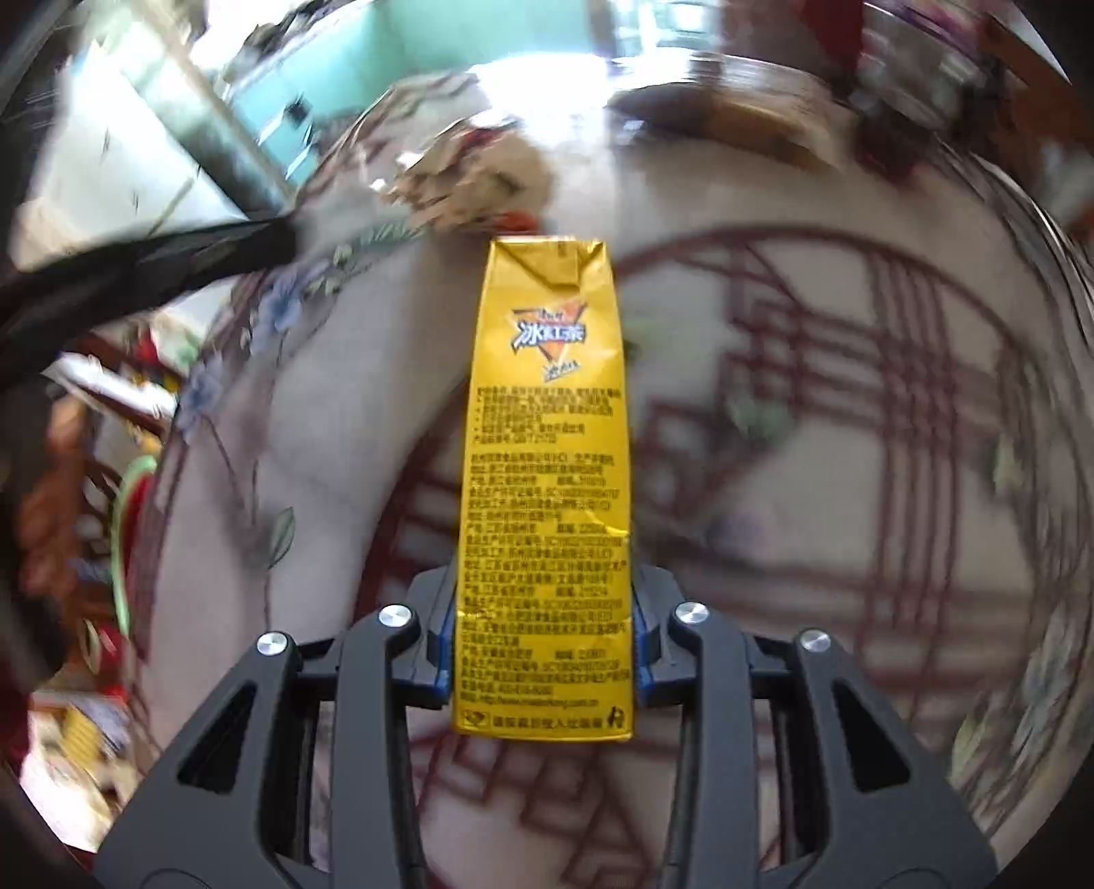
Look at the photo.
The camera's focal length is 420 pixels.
Query: Not the length, the width: how wide is the yellow carton at (545, 511) in cm?
Result: 3.7
Query: Need depth of the yellow carton at (545, 511) from the camera. (Unit: cm)
Result: 9.0
